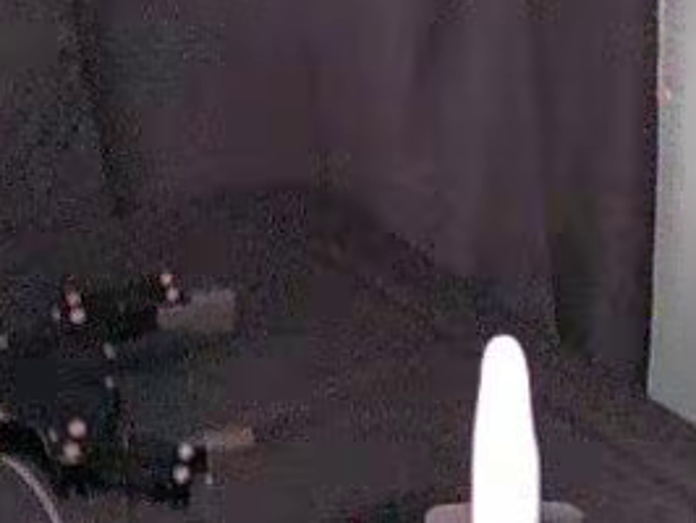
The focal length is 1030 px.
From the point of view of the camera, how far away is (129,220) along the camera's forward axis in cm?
85.9

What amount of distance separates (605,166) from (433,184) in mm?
154

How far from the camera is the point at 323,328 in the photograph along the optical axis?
686 mm

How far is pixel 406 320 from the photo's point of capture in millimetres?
692

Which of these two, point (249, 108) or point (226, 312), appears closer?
point (226, 312)

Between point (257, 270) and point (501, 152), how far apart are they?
0.268m

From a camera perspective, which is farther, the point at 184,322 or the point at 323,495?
the point at 323,495

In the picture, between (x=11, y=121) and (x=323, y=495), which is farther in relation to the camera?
(x=11, y=121)

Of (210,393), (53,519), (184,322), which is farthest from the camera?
(210,393)

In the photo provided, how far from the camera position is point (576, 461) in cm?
54.5

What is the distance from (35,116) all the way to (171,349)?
0.817 ft

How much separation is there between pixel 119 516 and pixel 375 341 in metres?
0.203

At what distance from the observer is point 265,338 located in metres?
0.680

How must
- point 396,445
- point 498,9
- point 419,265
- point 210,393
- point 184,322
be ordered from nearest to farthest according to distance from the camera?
point 184,322 < point 396,445 < point 210,393 < point 419,265 < point 498,9

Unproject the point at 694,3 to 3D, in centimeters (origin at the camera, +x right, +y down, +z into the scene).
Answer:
(29.1, -21.5, 82.7)

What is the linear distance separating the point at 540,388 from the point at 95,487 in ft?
0.929

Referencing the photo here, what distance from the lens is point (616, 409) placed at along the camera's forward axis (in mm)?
583

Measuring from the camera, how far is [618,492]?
1.712 ft

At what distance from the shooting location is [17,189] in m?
0.827

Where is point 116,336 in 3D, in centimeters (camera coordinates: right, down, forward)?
(-10.0, 3.1, 46.3)

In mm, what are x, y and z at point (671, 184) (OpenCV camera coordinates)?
(292, -69, 908)

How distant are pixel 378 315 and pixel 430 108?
0.261 m

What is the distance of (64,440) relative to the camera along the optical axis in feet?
1.346
